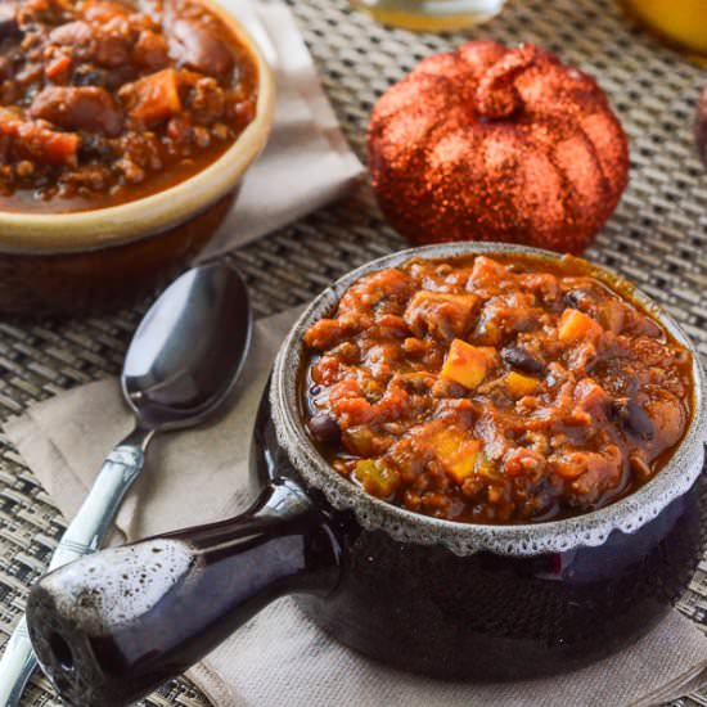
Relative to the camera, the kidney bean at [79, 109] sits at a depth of 479 millimeters.
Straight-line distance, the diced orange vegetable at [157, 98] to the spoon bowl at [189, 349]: 73 millimeters.
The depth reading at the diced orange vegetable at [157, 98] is 490 millimeters.
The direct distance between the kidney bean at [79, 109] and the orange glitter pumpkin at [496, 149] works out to 122 millimeters.
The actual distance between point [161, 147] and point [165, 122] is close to 8 millimeters.
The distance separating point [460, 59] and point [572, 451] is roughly 176 millimeters.
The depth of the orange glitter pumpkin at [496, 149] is 501 millimeters.
